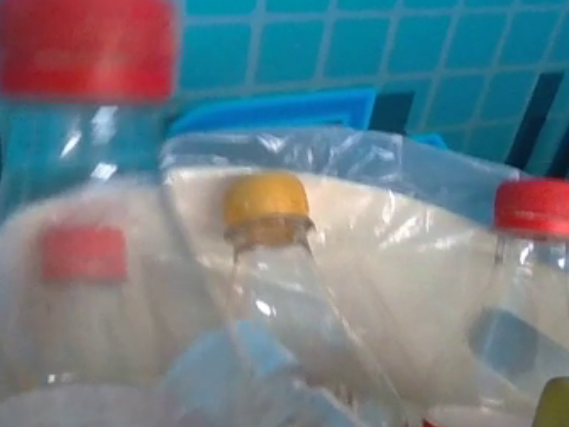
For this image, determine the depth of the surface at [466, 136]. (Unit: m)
0.401 meters

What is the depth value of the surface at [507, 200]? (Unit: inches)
9.0 inches

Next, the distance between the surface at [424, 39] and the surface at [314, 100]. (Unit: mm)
65 millimeters

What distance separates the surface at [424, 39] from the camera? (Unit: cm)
34.2 centimeters

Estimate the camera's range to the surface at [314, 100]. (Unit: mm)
331 millimeters

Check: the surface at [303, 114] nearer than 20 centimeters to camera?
no

